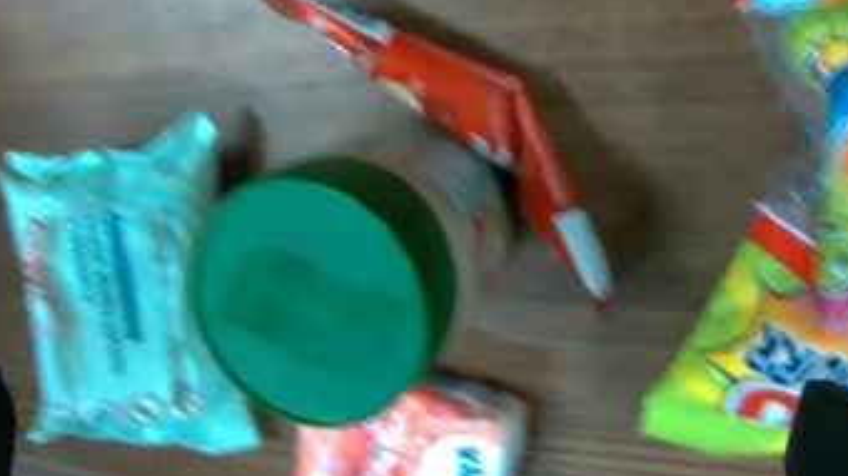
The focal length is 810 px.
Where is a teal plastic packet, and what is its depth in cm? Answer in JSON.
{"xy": [110, 208], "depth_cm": 27.3}
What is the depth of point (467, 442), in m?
0.26
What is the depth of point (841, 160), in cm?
18.0
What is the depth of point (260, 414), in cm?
31.6
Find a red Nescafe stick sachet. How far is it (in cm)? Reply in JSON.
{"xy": [470, 98], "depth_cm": 24.3}
